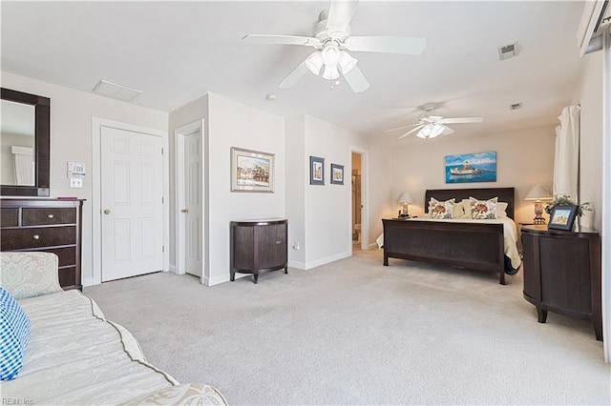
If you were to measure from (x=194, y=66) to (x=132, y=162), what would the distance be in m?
1.93

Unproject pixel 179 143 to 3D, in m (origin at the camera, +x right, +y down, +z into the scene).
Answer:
(-1.87, -0.88, 4.17)

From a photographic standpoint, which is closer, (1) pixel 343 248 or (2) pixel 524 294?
(2) pixel 524 294

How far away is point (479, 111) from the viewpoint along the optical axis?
4328 mm

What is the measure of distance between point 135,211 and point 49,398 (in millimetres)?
3586

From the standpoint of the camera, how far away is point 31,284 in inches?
67.9

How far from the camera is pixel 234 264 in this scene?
12.3 ft

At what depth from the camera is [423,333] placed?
2.22 meters

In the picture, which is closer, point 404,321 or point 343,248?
point 404,321

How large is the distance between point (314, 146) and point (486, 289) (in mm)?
3071

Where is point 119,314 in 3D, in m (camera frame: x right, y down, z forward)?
(-1.71, 1.03, 2.59)

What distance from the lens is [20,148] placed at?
303 cm

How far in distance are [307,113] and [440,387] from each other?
3802 millimetres

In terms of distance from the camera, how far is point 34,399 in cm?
84

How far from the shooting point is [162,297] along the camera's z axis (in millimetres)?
3070

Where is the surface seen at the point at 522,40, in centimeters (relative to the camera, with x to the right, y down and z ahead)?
(185, -139, 240)

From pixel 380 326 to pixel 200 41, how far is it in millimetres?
2835

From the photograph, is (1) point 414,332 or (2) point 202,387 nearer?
(2) point 202,387

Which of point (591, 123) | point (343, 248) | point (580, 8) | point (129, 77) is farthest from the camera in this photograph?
point (343, 248)

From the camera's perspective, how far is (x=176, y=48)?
2488 millimetres

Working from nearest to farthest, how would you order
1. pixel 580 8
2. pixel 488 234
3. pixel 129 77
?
1. pixel 580 8
2. pixel 129 77
3. pixel 488 234

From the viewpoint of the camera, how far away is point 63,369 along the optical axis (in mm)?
1003

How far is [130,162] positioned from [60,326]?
314 centimetres
